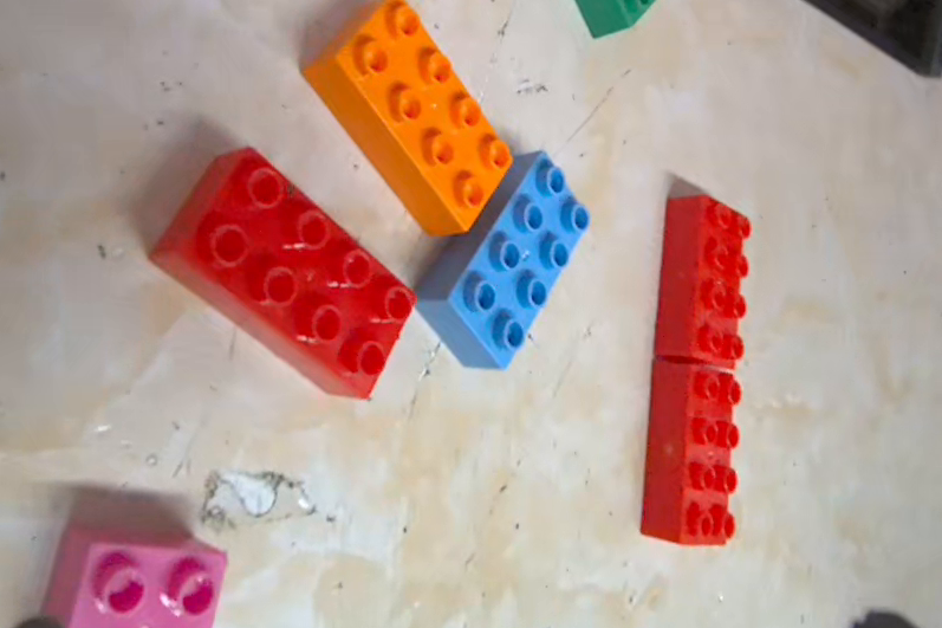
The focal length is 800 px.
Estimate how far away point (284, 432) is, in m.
0.216
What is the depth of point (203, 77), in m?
0.210
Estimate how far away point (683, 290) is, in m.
0.321
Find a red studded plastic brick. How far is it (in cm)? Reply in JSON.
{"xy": [692, 397], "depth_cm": 30.8}
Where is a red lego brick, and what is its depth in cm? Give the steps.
Position in the image: (258, 250)
Opposite edges: (190, 196), (393, 348)
Apparent span = √((393 − 190)² + (348 − 196)²) = 254 px
True span ≈ 6.5 cm
Depth = focal length × true span ÷ apparent span = 800 × 6.5 ÷ 254 = 20.5 cm
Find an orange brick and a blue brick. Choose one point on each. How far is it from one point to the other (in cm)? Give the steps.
Orange brick: at (384, 82), depth ≈ 22.5 cm
Blue brick: at (486, 289), depth ≈ 24.0 cm
Difference in the image plane ≈ 6.3 cm
Depth difference = 24.0 − 22.5 = 1.5 cm
Total distance = √(difference in the image plane² + depth difference²) = √(6.3² + 1.5²) = 6.5 cm
